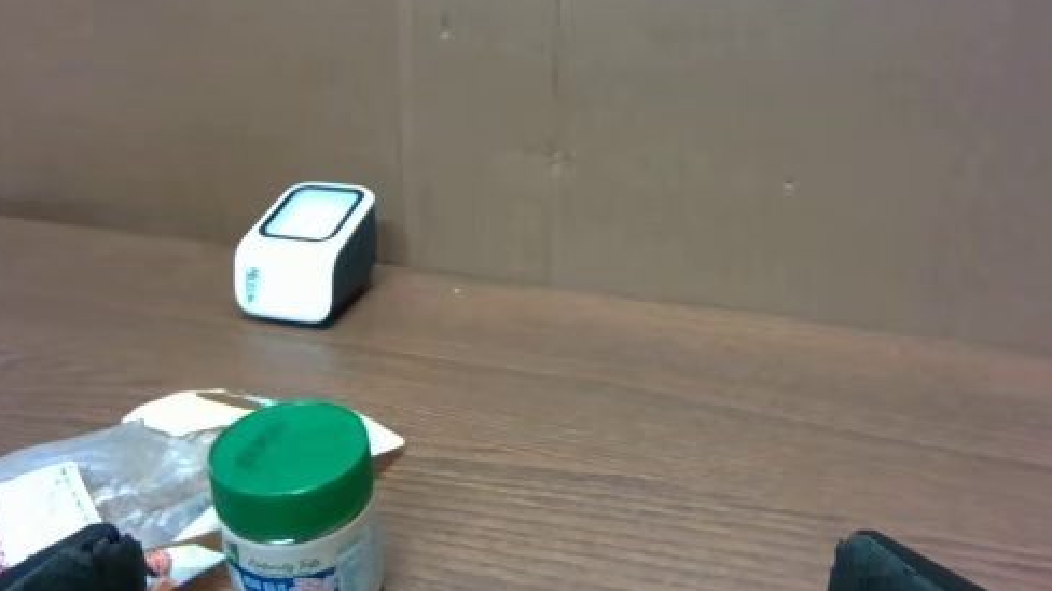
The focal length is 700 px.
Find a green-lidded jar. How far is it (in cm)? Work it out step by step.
Location: (294, 484)
Opposite edges: (223, 533), (374, 509)
Size in the image = sqrt((374 - 223)^2 + (533 - 509)^2) = 153 px
Real size: about 6.0 cm
Depth = focal length * real size / size in the image = 700 * 6.0 / 153 = 27.5 cm
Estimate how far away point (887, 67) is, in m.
0.504
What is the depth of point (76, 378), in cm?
50.2
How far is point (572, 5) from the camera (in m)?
0.558
